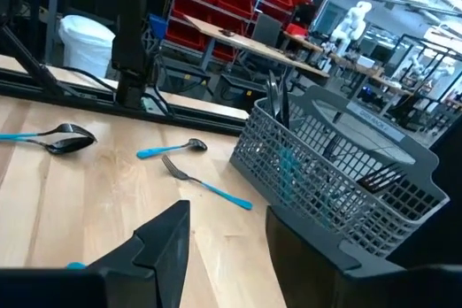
**Question:** The basket near (334, 178) sits on which side of the fingers, left or right?
**Answer:** Right

**Question:** The basket near (334, 178) — how far ahead of the fingertips along the approach axis?
**Answer:** 28.8 cm

